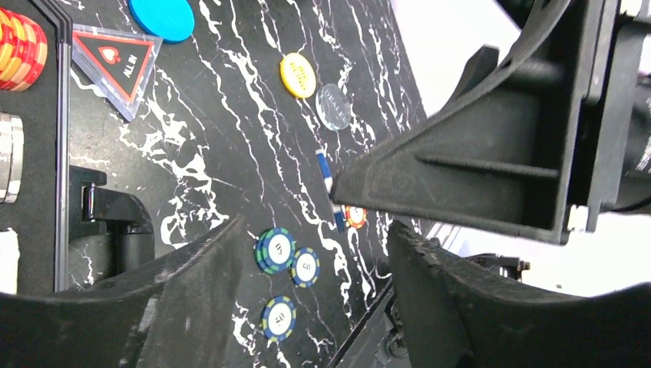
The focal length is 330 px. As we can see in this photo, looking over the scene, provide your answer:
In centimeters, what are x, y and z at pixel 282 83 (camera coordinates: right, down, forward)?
(-3.9, -11.2, 35.7)

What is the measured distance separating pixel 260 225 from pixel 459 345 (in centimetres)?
25.3

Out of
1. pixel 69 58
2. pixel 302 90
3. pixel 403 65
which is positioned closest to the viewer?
pixel 69 58

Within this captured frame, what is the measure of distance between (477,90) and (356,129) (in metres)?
0.326

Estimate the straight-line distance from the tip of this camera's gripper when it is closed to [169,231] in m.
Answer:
0.146

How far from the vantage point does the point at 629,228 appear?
1.860ft

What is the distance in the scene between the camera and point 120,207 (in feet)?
0.628

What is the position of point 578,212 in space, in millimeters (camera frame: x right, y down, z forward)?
(95, 9, 120)

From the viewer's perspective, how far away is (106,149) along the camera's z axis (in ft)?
0.726

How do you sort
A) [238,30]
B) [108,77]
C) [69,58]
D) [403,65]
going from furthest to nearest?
[403,65]
[238,30]
[108,77]
[69,58]

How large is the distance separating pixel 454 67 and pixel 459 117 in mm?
558

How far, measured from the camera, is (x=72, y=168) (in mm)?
163

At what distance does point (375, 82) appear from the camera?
0.508 m

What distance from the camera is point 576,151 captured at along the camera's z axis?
12.9 centimetres

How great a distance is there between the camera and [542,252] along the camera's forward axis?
0.657m

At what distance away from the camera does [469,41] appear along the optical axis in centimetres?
58.7

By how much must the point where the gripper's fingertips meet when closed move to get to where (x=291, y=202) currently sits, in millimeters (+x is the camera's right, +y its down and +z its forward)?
(-27, -2, 192)

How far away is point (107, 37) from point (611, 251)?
0.798 m

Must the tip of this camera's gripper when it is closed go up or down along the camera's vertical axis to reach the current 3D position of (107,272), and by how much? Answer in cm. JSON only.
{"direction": "down", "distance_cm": 3.7}

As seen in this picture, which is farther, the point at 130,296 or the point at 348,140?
the point at 348,140

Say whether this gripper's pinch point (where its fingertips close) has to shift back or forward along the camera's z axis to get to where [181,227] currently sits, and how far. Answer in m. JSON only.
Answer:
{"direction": "forward", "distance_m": 0.103}

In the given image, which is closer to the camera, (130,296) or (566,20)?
(130,296)

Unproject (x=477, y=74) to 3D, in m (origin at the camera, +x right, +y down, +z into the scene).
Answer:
(0.083, -0.059, 0.173)

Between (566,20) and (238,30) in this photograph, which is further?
(238,30)

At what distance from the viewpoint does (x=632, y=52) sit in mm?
120

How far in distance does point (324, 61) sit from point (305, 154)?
0.135m

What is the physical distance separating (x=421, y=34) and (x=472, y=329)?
0.673 m
